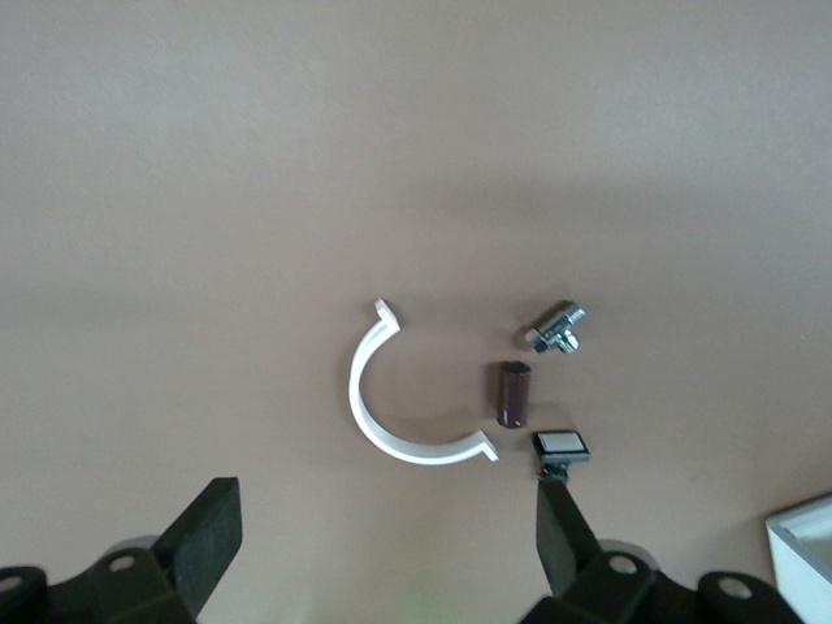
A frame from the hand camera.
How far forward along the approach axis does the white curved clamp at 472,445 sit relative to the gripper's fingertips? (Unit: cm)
33.6 centimetres.

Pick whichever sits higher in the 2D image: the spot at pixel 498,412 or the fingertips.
The spot at pixel 498,412.

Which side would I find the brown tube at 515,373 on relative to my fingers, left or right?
Right.

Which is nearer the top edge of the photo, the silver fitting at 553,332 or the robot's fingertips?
The silver fitting at 553,332.

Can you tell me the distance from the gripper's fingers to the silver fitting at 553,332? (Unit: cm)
33.7 centimetres.

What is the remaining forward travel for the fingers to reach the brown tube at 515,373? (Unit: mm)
310 millimetres.

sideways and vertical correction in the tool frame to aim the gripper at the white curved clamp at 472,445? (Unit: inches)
2.5 inches to the right, 3.8 inches down.

